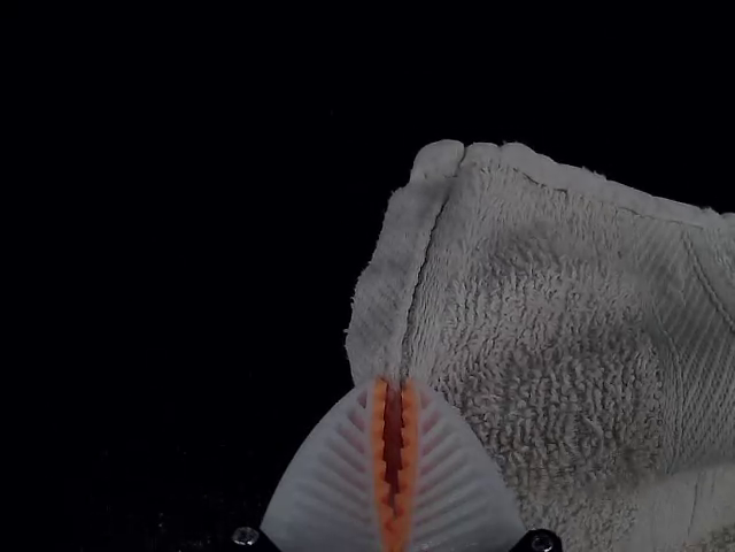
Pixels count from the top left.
the camera and the spot at pixel (610, 199) less than 25 cm apart?
Answer:
Yep.
Looking at this photo, what's the depth of the spot at pixel (409, 168)? I need it in centimetres.
Answer:
21.1
What's the length of the vector from the spot at pixel (409, 168) to the spot at pixel (610, 199)? I need it in centimetres.
Answer:
7.1
Under 15 cm from the camera, the spot at pixel (356, 286)?
Answer:
Nope.
